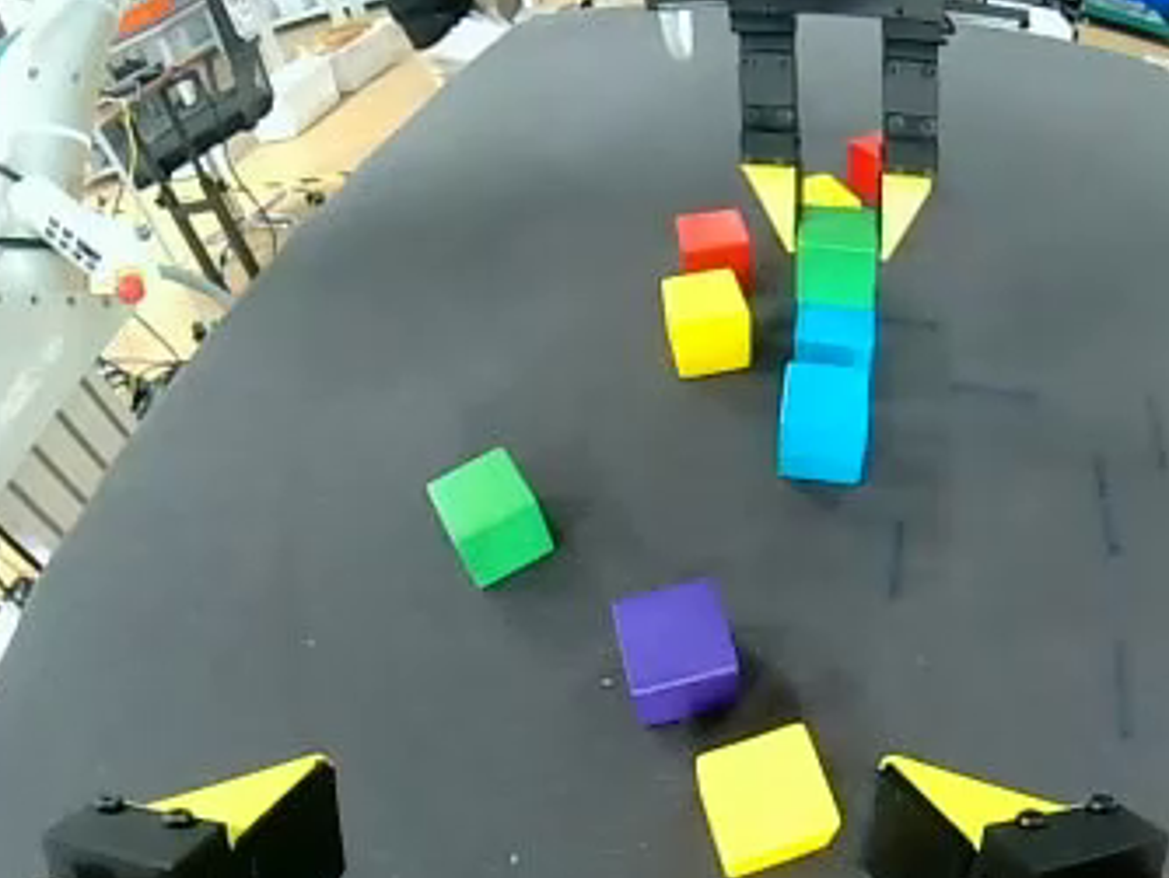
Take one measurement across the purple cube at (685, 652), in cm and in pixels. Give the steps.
True size ≈ 3.0 cm
Endpoints: (625, 664), (732, 643)
Size in pixels = √((732 - 625)² + (664 - 643)²) = 109 px
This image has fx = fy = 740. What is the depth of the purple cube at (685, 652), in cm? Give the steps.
Distance = focal length · true size / size in pixels = 740 · 3.0 / 109 = 20.4 cm
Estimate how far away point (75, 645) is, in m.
0.26
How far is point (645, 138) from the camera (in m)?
0.44
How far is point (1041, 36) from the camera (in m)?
0.53
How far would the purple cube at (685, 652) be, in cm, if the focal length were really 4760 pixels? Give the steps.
Distance = focal length · true size / size in pixels = 4760 · 3.0 / 109 = 131.0 cm
